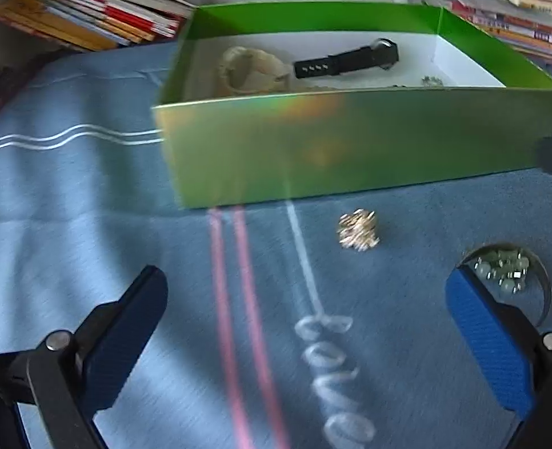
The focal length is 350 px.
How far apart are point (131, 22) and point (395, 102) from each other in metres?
0.382

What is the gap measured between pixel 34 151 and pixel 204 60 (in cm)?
17.9

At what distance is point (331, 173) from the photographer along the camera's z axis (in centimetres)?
20.3

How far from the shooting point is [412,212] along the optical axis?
0.207 m

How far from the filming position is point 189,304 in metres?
0.171

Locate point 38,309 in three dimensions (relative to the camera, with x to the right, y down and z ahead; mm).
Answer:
(-135, 54, 163)

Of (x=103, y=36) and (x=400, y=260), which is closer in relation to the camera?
(x=400, y=260)

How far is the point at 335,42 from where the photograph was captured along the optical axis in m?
0.323

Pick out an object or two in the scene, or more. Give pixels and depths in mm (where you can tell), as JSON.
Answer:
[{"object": "chunky cream bracelet", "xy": [248, 72]}, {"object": "black watch", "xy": [346, 60], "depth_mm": 310}, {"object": "metal bangle", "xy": [547, 292]}, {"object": "open green box", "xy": [363, 143], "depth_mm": 189}]

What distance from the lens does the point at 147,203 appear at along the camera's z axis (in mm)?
216

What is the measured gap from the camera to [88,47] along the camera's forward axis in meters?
0.390

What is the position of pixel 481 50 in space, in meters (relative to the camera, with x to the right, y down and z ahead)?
(0.198, -0.161, 0.265)

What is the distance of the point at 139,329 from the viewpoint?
0.093m

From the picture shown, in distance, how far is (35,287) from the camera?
17.2 cm

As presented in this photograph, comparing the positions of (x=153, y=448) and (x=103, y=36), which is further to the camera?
(x=103, y=36)

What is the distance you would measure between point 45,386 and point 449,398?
15.1 cm

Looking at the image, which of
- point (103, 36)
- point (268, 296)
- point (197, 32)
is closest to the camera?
point (268, 296)

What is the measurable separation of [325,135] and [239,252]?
79mm
